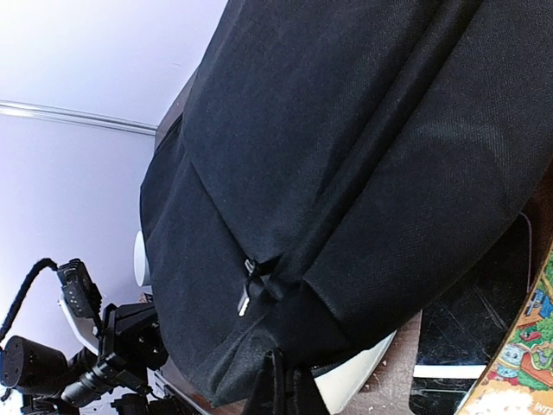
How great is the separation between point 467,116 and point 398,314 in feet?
0.220

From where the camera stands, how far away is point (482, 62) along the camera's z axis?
0.224 ft

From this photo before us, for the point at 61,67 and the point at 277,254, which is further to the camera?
the point at 61,67

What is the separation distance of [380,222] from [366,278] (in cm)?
1.9

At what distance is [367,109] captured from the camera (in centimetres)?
9.7

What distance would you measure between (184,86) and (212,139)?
23.00 inches

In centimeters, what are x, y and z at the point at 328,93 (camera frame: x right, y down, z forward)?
(1.9, -4.4, 11.0)

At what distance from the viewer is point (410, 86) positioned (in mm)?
85

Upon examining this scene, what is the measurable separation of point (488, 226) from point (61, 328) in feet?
2.775

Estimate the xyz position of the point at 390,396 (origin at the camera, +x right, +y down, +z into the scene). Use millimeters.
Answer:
(86, 149, 185)

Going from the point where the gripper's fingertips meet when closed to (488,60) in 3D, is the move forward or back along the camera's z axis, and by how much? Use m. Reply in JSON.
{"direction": "back", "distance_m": 0.025}

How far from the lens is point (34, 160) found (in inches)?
24.05

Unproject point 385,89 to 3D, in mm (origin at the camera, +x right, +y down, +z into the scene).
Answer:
(37, -41, 92)

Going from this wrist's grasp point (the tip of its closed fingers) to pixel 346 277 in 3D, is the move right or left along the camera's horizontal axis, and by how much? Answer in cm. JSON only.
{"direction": "right", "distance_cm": 2.1}

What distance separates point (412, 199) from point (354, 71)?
52 millimetres

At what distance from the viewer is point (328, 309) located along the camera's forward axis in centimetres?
9.7

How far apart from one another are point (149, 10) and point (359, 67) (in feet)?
1.835

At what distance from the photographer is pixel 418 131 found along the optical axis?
8.4 centimetres

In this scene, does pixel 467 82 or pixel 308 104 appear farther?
pixel 308 104

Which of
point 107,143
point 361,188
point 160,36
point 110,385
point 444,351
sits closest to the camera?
point 361,188

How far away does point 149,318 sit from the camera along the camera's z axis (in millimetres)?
256

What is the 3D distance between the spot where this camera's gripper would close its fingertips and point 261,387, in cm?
2.6

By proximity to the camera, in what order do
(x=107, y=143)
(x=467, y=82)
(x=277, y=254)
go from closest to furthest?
(x=467, y=82) < (x=277, y=254) < (x=107, y=143)

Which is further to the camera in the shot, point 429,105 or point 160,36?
point 160,36

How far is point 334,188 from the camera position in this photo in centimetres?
10.5

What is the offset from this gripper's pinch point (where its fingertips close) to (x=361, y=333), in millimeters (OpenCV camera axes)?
(26, -10, 1)

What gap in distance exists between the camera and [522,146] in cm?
6.2
